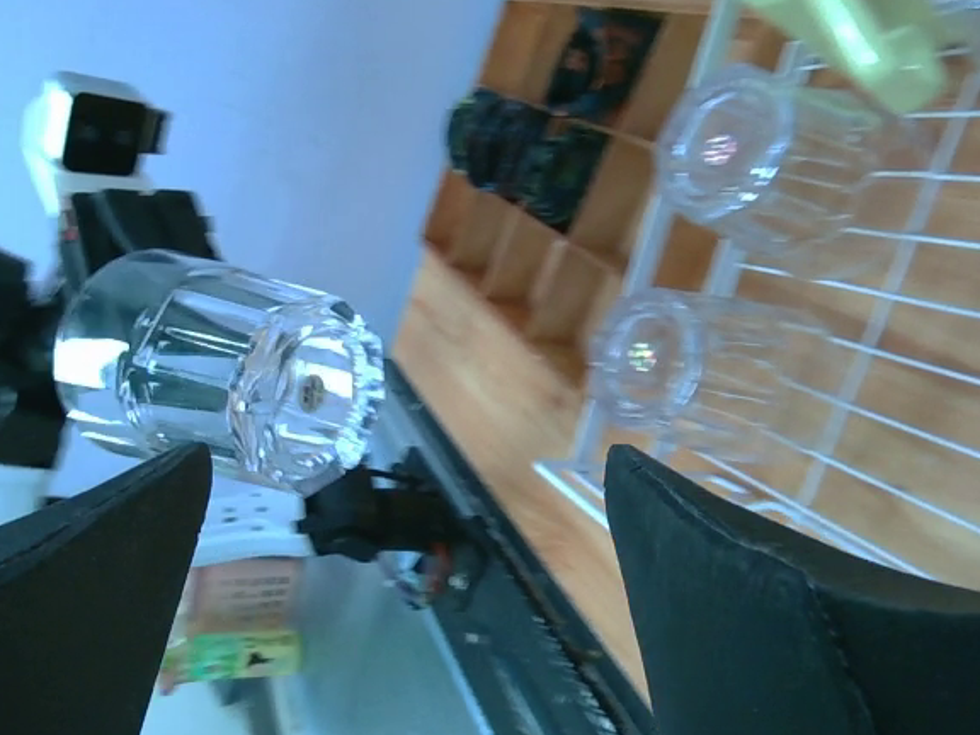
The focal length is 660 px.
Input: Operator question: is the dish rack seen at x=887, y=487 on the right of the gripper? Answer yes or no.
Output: yes
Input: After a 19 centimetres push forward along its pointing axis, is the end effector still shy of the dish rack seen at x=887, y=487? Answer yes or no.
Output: no
